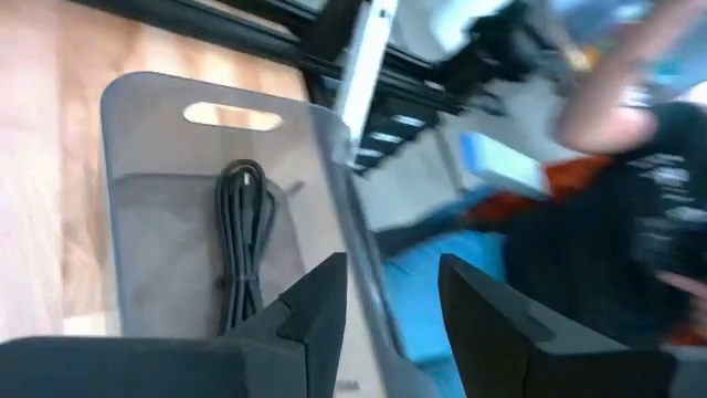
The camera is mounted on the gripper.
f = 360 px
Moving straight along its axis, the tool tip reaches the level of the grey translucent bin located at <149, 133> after 10.7 cm.
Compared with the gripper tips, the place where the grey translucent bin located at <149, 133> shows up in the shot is higher.
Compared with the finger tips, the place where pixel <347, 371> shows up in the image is lower.
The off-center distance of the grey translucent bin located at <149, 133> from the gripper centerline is 12.9 cm left.
